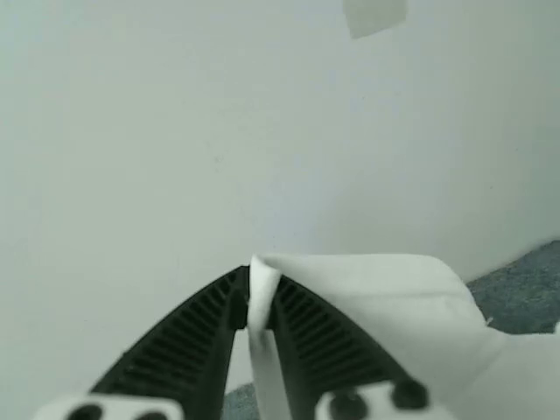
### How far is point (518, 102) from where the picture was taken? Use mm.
410

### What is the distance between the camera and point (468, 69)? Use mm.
385

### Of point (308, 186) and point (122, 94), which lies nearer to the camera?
point (122, 94)

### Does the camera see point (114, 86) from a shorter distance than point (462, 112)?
Yep

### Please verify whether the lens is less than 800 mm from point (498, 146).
Yep

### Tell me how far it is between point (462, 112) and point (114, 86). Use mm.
330

